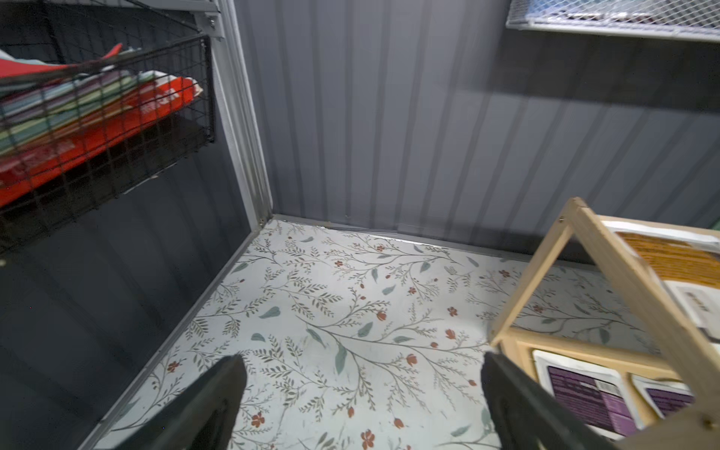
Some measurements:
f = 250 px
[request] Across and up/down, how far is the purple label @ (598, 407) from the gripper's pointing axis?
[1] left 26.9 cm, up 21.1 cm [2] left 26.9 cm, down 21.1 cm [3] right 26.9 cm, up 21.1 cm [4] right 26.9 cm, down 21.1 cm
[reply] [4]
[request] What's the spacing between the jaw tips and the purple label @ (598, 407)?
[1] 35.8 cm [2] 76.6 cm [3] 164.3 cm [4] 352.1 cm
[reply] [1]
